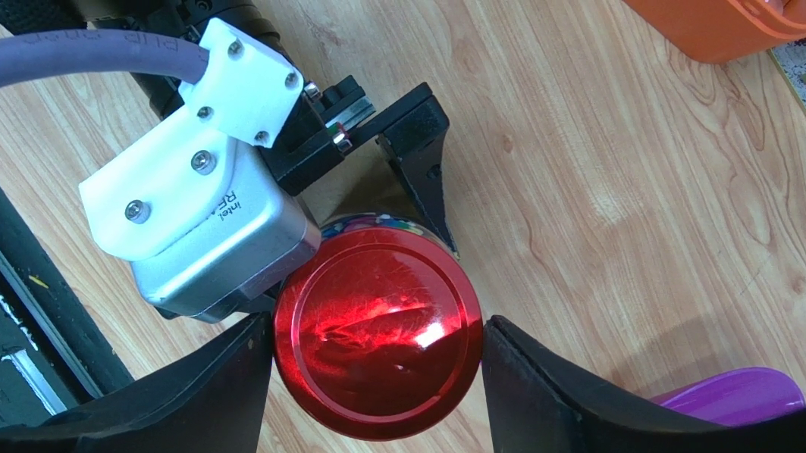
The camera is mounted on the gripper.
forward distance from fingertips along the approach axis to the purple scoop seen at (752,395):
2 cm
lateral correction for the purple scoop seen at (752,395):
18 cm to the right
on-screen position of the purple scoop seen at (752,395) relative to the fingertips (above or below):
below
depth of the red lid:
13 cm
